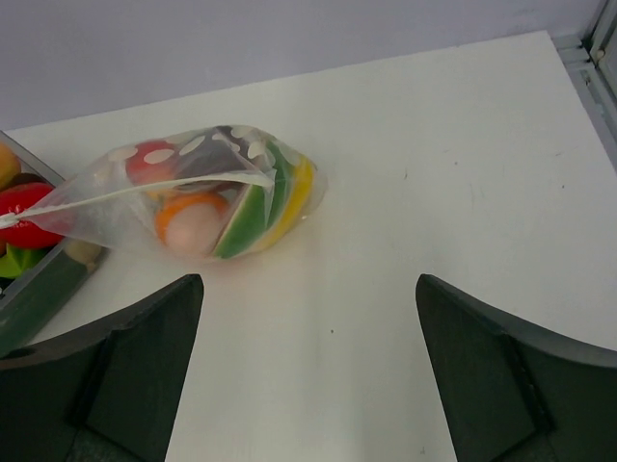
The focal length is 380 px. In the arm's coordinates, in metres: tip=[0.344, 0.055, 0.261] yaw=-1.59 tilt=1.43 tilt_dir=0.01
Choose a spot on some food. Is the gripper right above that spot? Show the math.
Food: pixel (188, 226)
Where the gripper would land: (369, 389)
Gap right in the picture ~ -0.142 m
Gap up in the picture ~ 0.126 m
Picture right, in the arm's axes = (cos(yaw), sin(yaw)) = (cos(-1.59), sin(-1.59)) = (-0.019, -1.000)
Picture up, in the arm's axes = (-sin(yaw), cos(yaw)) = (1.000, -0.019)
Move = gap right * picture right + gap up * picture up = -0.142 * (-0.019, -1.000) + 0.126 * (1.000, -0.019) = (0.129, 0.140) m
New position = tip + move = (0.344, 0.055) + (0.129, 0.140) = (0.473, 0.195) m
Distance to move = sqrt(0.129**2 + 0.140**2) = 0.190 m
Lined up (within 0.02 m)? 0.190 >= 0.02, so no
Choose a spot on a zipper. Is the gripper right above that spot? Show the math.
Zipper: pixel (174, 181)
Where the gripper would land: (369, 389)
Gap right in the picture ~ -0.150 m
Gap up in the picture ~ 0.161 m
Picture right, in the arm's axes = (cos(yaw), sin(yaw)) = (cos(-1.59), sin(-1.59)) = (-0.019, -1.000)
Picture up, in the arm's axes = (-sin(yaw), cos(yaw)) = (1.000, -0.019)
Move = gap right * picture right + gap up * picture up = -0.150 * (-0.019, -1.000) + 0.161 * (1.000, -0.019) = (0.164, 0.147) m
New position = tip + move = (0.344, 0.055) + (0.164, 0.147) = (0.508, 0.202) m
Distance to move = sqrt(0.164**2 + 0.147**2) = 0.220 m
Lined up (within 0.02 m)? 0.220 >= 0.02, so no
